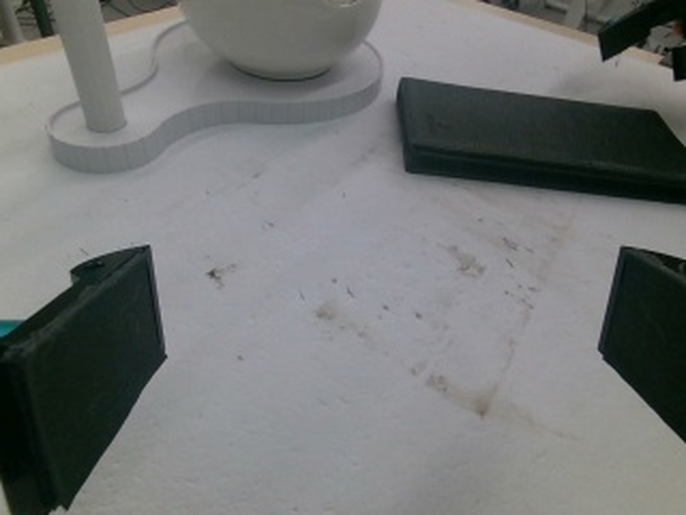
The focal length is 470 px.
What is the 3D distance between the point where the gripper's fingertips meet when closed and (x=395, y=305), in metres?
0.087

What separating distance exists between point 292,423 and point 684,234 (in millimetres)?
247

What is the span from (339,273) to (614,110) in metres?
0.253

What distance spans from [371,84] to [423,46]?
0.469ft

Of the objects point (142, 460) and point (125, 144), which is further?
point (125, 144)

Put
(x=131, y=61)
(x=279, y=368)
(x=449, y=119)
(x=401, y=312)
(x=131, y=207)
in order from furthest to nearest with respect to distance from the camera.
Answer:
1. (x=131, y=61)
2. (x=449, y=119)
3. (x=131, y=207)
4. (x=401, y=312)
5. (x=279, y=368)

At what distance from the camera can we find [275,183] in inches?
9.89

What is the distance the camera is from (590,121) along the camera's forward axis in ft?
1.023

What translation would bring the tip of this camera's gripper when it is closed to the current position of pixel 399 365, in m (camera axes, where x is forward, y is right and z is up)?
(0.063, 0.013, -0.033)

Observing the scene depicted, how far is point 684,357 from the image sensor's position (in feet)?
0.261

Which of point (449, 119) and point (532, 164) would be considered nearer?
point (532, 164)

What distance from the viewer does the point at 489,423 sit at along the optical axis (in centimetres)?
16.4

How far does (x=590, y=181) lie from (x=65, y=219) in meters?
0.286

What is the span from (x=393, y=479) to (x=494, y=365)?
0.063m

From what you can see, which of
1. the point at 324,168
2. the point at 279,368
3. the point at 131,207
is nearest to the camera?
the point at 279,368

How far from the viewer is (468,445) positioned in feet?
0.515

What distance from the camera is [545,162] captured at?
26.7 cm

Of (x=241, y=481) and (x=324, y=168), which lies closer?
(x=241, y=481)

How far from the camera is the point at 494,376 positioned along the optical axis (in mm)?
179

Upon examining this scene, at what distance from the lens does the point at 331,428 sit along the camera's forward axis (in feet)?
0.509

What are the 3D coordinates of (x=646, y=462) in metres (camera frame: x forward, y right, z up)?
(0.161, 0.105, -0.071)

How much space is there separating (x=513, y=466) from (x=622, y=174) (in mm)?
199

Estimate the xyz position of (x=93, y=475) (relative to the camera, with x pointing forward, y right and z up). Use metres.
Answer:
(0.135, -0.073, -0.064)

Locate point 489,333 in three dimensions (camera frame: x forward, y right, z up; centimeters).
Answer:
(19.4, 6.1, -3.2)

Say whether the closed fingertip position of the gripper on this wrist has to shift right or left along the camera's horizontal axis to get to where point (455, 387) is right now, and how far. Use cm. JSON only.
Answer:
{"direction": "right", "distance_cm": 3.3}

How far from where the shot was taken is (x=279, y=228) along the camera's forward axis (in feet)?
0.737

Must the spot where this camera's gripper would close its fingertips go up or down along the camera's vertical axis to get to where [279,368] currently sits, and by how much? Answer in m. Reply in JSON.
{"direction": "down", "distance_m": 0.033}
